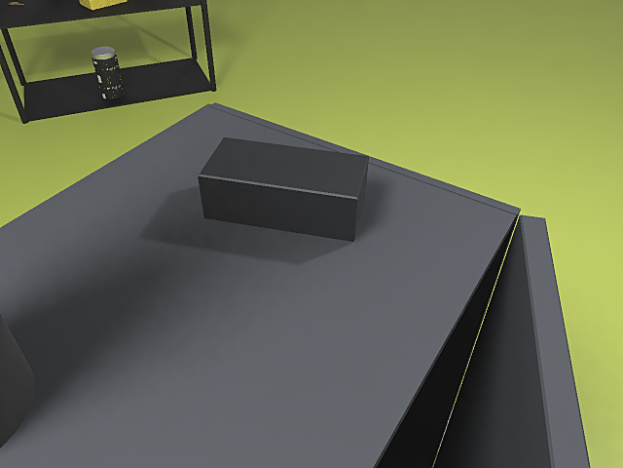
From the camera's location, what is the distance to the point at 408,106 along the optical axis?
1.541m

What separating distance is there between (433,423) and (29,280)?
0.344m

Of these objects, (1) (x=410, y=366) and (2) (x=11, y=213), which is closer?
(1) (x=410, y=366)

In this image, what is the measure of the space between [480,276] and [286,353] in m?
0.106

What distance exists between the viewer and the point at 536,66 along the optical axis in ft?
5.765

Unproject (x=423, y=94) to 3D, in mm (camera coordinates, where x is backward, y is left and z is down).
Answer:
(-1601, -334, -415)

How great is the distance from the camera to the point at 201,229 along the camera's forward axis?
291mm

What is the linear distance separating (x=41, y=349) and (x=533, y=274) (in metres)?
0.232

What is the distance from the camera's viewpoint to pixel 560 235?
112.6 centimetres

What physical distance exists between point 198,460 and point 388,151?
48.22 inches

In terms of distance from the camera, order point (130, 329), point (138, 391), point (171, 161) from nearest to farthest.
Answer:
point (138, 391) < point (130, 329) < point (171, 161)

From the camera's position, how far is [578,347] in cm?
90.9

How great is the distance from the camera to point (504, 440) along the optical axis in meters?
0.266

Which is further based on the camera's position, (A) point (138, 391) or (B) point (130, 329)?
(B) point (130, 329)

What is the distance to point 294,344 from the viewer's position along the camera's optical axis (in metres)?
0.235

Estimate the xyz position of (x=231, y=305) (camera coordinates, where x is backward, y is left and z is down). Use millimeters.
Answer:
(-251, 37, 33)

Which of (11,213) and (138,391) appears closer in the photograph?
(138,391)

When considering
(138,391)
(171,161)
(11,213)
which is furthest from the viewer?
(11,213)

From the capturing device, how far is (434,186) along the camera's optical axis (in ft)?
1.062

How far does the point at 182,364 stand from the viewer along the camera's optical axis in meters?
0.226

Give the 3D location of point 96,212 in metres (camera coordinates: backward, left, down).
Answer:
(-0.301, 0.120, -0.012)

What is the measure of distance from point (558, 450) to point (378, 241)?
0.420ft

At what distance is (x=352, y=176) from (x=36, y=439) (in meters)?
0.180
